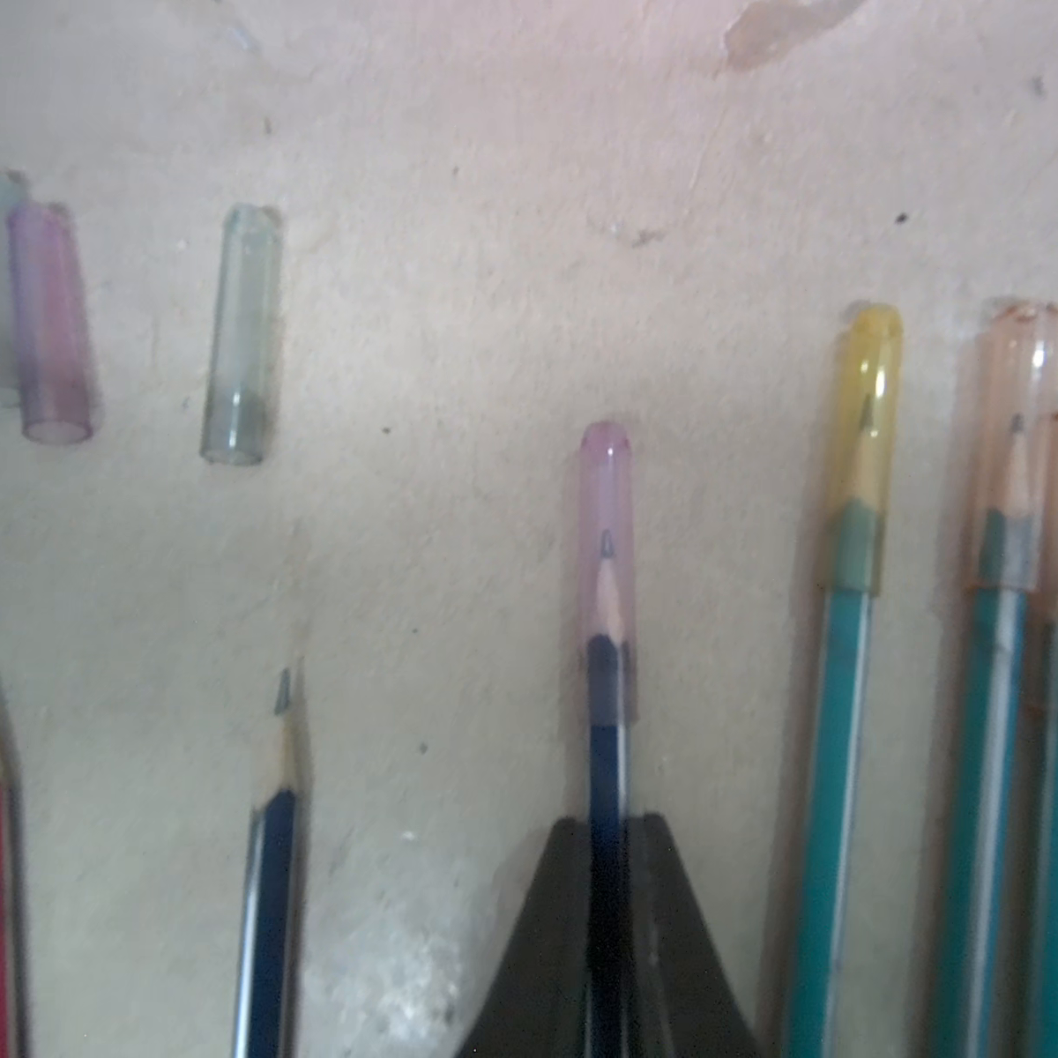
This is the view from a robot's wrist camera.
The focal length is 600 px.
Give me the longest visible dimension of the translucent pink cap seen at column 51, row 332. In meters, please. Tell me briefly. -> About 0.052m, I think.
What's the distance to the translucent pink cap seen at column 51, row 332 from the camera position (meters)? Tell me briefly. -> About 0.122m from the camera.
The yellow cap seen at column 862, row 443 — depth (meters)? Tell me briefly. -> Somewhere near 0.110m.
